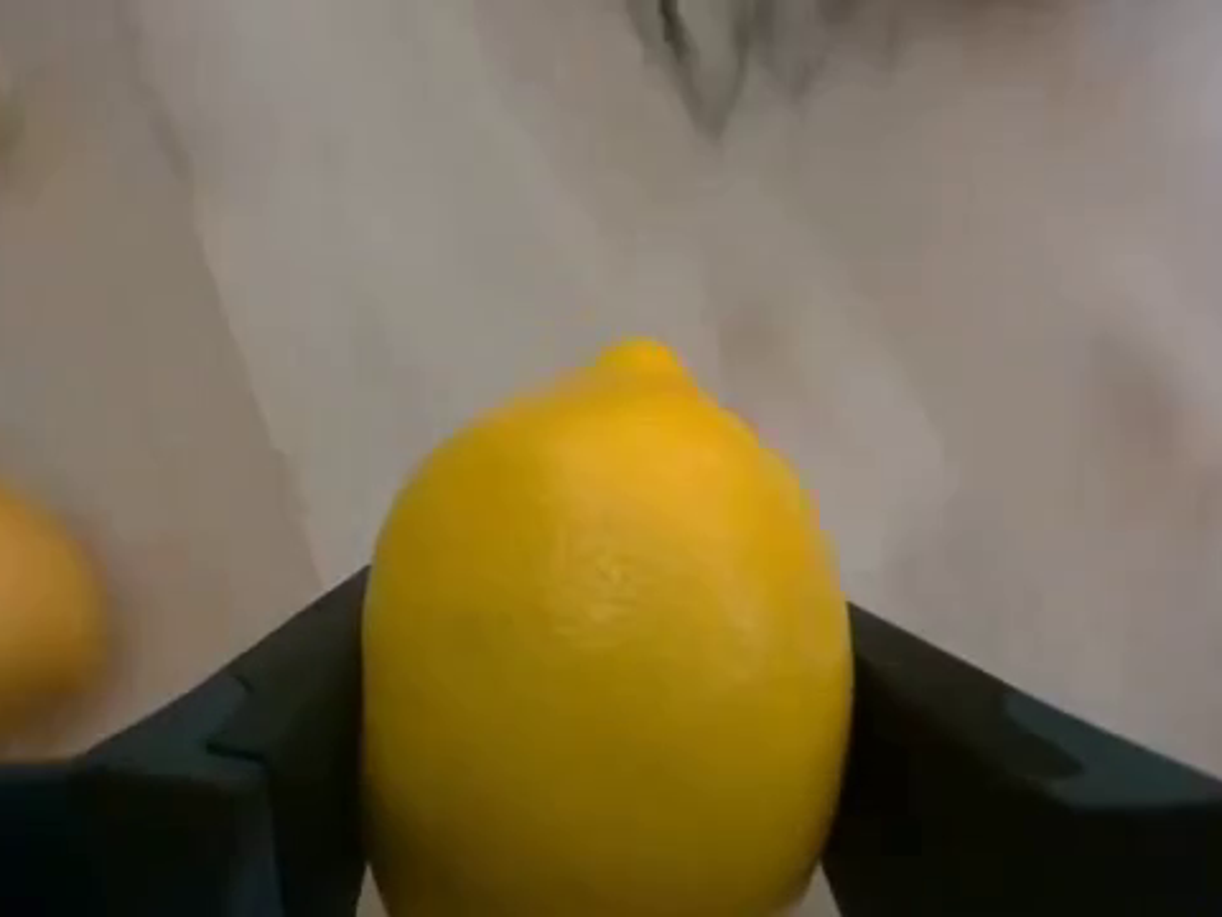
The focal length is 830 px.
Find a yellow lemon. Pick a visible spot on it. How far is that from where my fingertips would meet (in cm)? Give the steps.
Where the fingertips would meet: at (599, 603), depth ≈ 10.9 cm
Yellow lemon: at (604, 640), depth ≈ 6.7 cm
Forward = object depth - fingertip depth = 6.7 - 10.9 = -4.2 cm
Right of the fingertips ≈ -0.4 cm
Down from the fingertips ≈ -0.4 cm
Straight-line distance = √(forward² + right² + down²) = √((-4.2)² + (-0.4)² + (-0.4)²) = 4.2 cm
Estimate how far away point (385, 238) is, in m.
0.218
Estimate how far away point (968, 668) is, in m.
0.079
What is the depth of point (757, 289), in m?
0.199
